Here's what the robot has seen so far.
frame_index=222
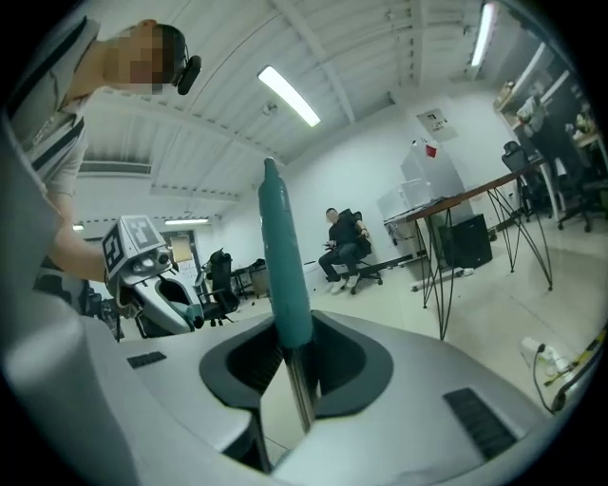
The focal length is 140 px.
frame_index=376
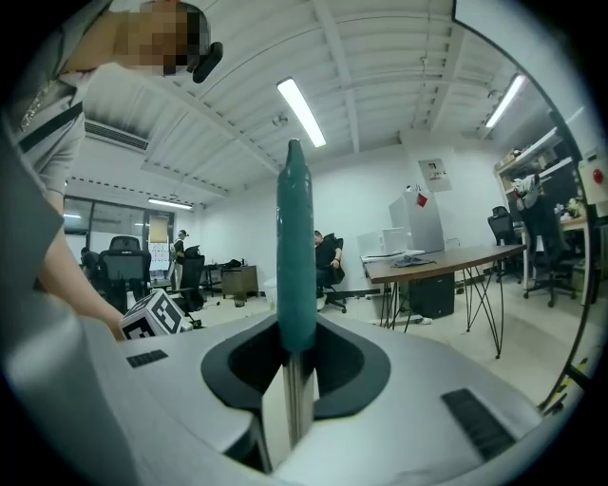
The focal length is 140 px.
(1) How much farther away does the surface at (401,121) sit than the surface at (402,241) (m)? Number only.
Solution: 0.54
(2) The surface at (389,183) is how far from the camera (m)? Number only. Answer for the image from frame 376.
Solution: 2.14
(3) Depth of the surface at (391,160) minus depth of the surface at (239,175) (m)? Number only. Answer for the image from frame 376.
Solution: -0.94
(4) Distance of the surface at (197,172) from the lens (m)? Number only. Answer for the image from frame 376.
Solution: 2.58
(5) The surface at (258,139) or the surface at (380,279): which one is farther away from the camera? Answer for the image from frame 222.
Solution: surface at (258,139)
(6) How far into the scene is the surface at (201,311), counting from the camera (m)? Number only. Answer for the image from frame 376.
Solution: 2.14
